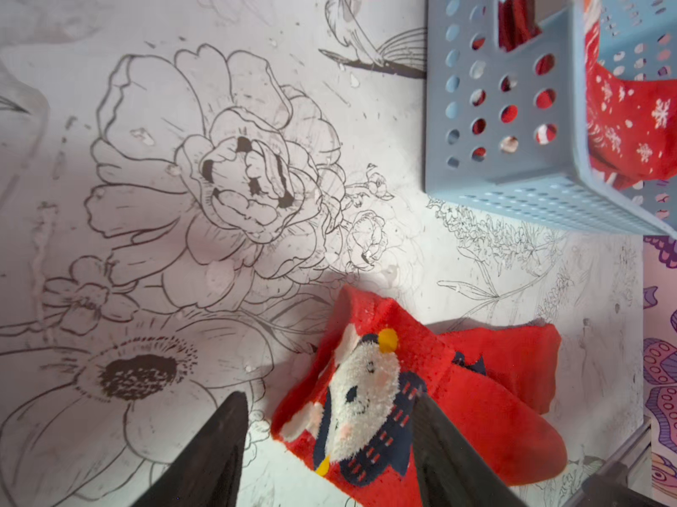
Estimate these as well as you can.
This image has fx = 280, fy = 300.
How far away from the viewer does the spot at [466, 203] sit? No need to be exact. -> 20 centimetres
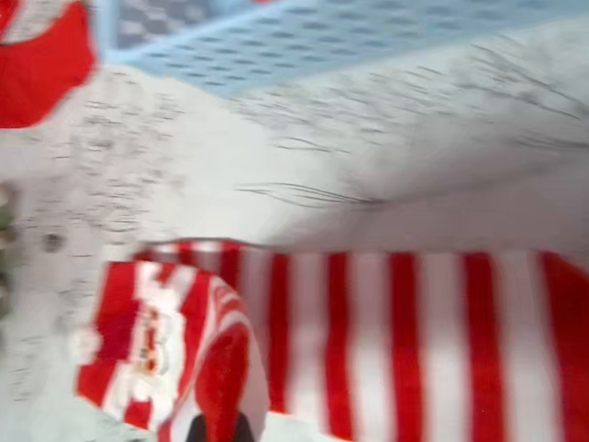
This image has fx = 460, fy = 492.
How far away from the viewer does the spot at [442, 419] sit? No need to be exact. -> 20 centimetres
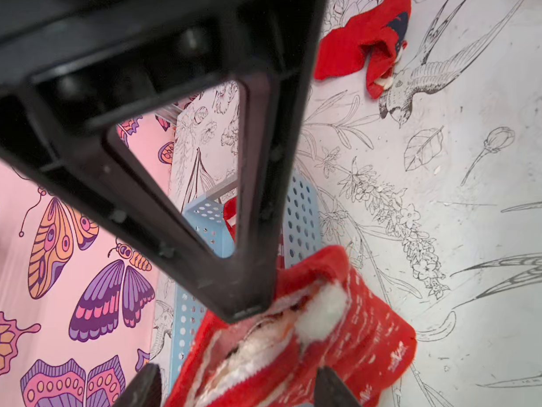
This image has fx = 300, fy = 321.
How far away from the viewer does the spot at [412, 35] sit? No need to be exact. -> 38 centimetres
